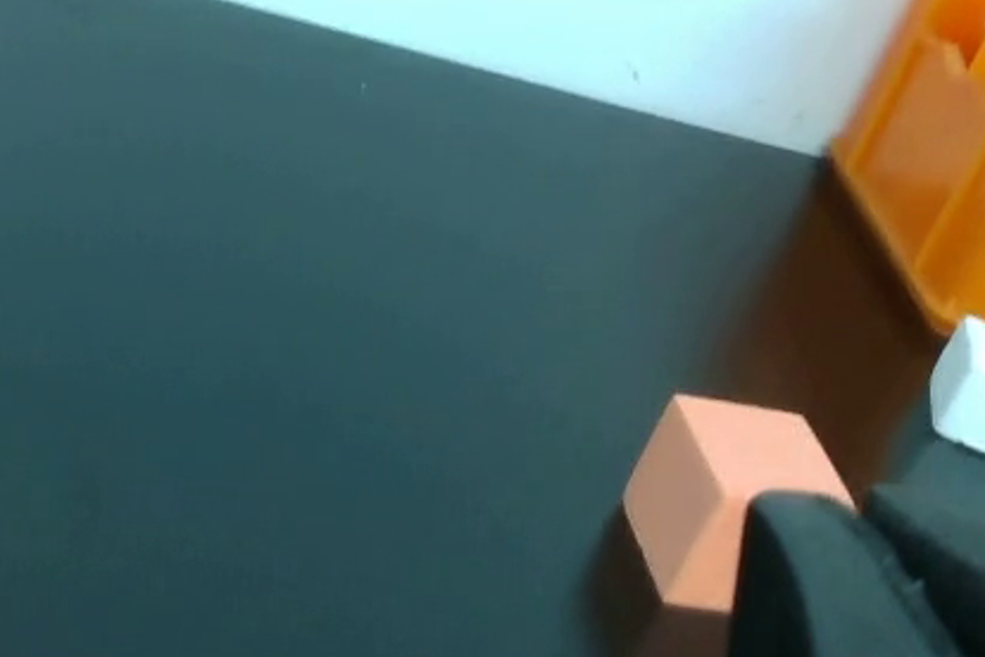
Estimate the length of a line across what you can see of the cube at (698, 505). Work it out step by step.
Actual size: about 5.3 cm
Endpoints: (643, 555), (800, 417)
Size in pixels = sqrt((800 - 643)^2 + (555 - 417)^2) = 209 px
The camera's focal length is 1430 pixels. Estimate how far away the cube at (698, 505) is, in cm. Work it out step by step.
Distance from the camera = focal length * actual size / size in pixels = 1430 * 5.3 / 209 = 36.3 cm
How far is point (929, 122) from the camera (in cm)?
55.0
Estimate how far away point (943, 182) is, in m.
0.532
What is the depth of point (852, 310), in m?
0.511
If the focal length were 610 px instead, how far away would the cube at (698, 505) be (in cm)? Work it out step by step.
Distance from the camera = focal length * actual size / size in pixels = 610 * 5.3 / 209 = 15.5 cm
